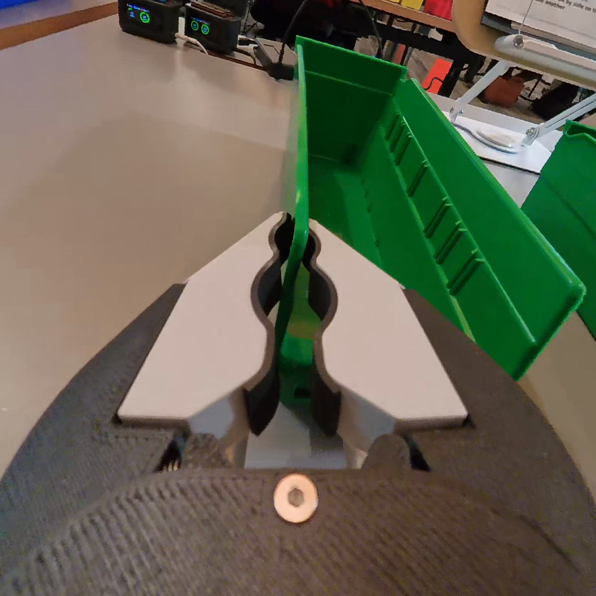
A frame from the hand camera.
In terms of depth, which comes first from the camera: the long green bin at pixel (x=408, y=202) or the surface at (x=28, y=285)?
The surface at (x=28, y=285)
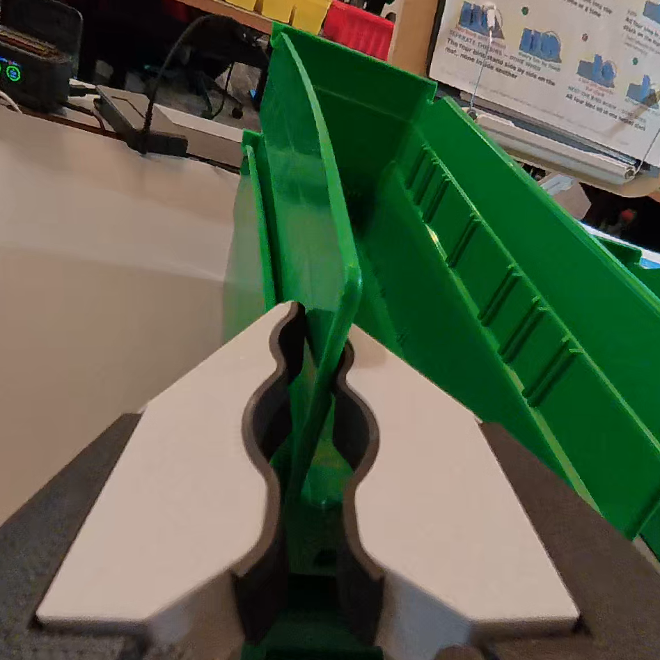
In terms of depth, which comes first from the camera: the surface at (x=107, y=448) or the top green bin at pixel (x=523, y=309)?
The surface at (x=107, y=448)
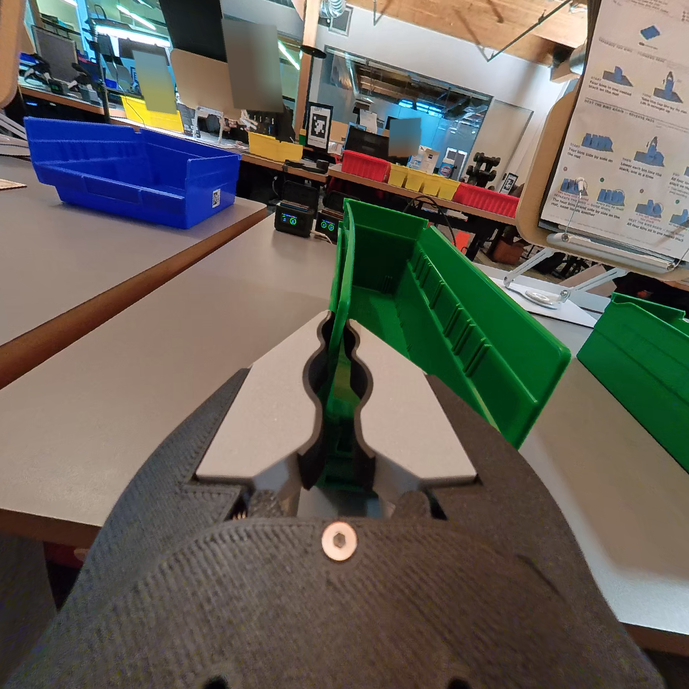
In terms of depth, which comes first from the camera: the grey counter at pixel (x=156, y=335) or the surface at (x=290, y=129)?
The grey counter at pixel (x=156, y=335)
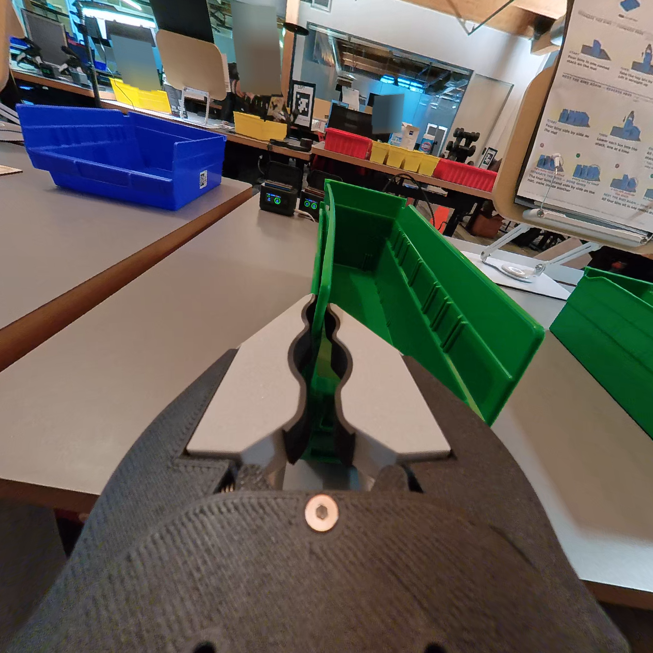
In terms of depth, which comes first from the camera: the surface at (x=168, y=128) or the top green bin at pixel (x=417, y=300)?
The top green bin at pixel (x=417, y=300)
